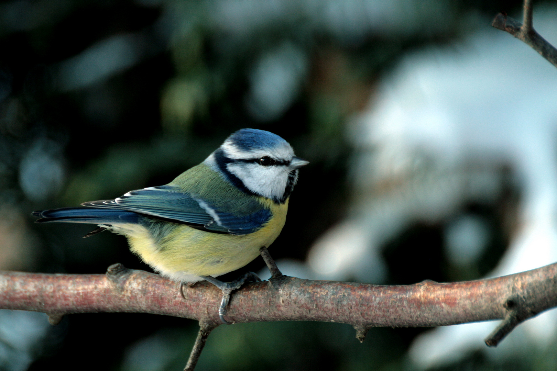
[INFO] the bird at (202,211) depth from viewpoint: 27 cm
[INFO] the bird at (202,211) grip opening: 6 cm
